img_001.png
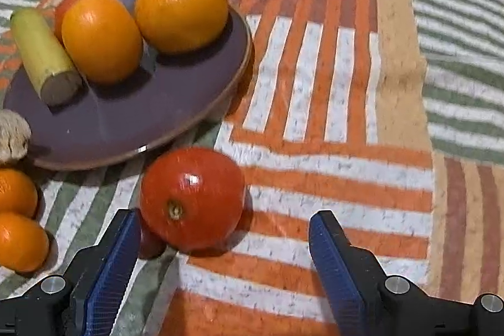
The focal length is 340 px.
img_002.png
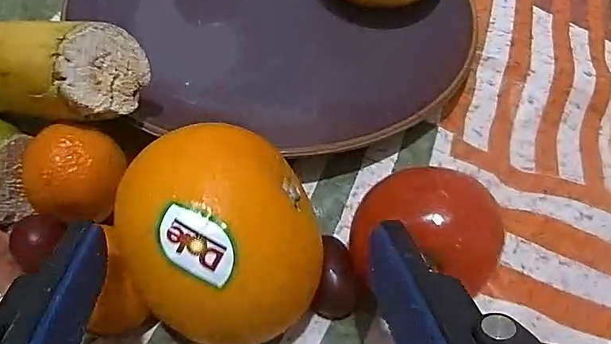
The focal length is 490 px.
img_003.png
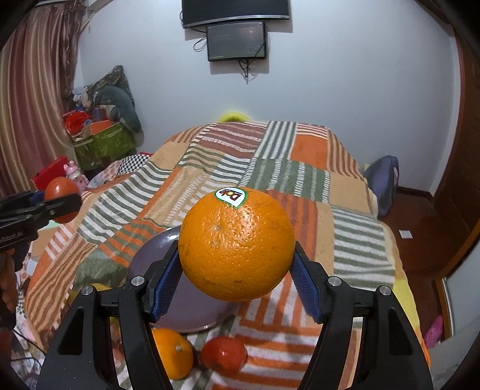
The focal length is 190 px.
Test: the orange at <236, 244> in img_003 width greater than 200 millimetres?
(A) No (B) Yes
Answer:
A
